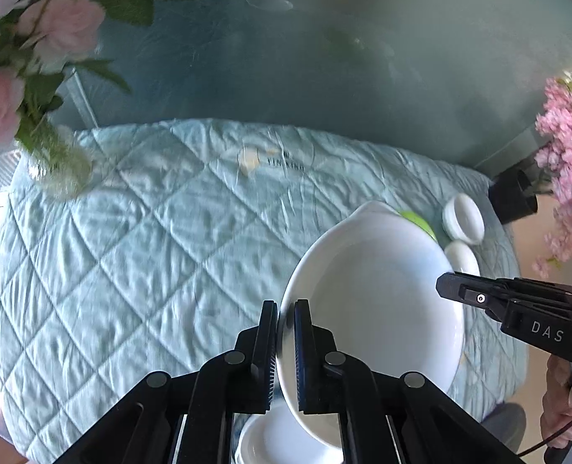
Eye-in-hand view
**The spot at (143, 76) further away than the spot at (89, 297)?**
yes

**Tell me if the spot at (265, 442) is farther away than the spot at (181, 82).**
no

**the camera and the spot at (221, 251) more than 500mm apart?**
no

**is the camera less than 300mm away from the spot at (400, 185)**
no

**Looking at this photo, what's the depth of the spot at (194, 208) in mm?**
~330mm

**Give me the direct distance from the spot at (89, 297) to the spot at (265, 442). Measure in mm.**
~295mm

